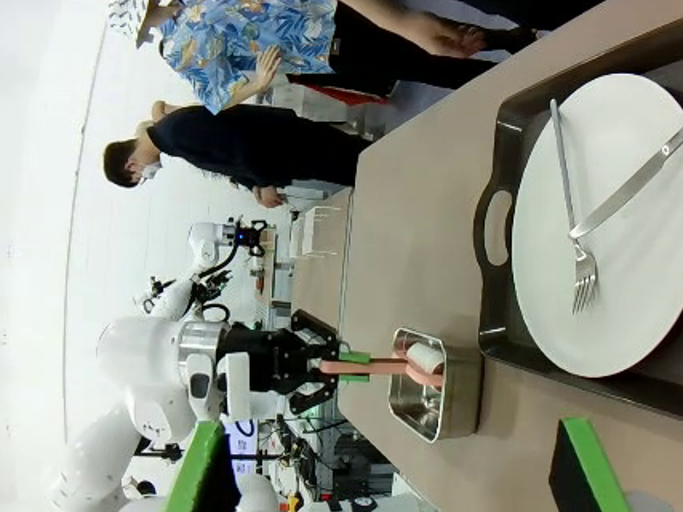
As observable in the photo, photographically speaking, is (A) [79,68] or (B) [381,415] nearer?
(B) [381,415]

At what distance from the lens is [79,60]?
448.5 cm

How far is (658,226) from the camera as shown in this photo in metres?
0.393

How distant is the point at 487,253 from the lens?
2.095 feet

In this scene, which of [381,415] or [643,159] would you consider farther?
[381,415]

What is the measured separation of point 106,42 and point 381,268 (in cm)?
448.1

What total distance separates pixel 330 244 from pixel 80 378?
10.474ft

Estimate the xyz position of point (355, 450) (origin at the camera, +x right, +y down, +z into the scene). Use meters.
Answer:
(0.050, 0.809, 2.331)

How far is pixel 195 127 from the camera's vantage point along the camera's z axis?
207.3 centimetres

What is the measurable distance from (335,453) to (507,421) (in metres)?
1.791

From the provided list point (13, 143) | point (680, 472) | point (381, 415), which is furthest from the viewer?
point (13, 143)

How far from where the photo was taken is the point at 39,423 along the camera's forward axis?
430.9cm

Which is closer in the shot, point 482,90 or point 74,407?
point 482,90

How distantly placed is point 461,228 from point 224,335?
1.119 feet

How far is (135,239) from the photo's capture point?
181.17 inches

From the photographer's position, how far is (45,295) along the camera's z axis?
172.23 inches

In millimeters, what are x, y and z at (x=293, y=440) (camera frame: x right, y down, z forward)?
(-218, 794, 2421)

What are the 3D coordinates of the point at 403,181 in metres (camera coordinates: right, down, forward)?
(0.109, -0.132, 1.017)

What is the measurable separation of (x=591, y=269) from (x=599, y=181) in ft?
0.255

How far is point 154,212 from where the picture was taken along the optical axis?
15.233 feet

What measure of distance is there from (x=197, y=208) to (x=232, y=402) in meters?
4.288

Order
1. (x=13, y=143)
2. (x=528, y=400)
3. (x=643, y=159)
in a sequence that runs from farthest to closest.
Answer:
(x=13, y=143) → (x=528, y=400) → (x=643, y=159)

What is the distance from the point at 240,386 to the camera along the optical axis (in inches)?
24.36
